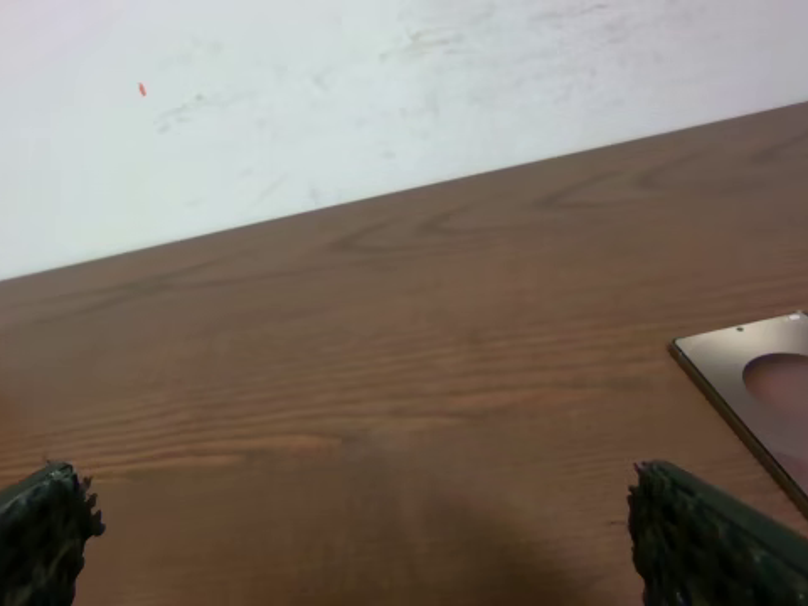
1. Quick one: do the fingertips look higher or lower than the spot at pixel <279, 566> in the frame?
The fingertips are higher in the frame.
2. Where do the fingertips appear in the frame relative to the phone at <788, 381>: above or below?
The fingertips appear below the phone at <788, 381> in the frame.
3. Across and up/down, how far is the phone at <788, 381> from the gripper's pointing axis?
Go 22.8 cm right and 8.6 cm down.
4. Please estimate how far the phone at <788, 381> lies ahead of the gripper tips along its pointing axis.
Roughly 16.2 cm.
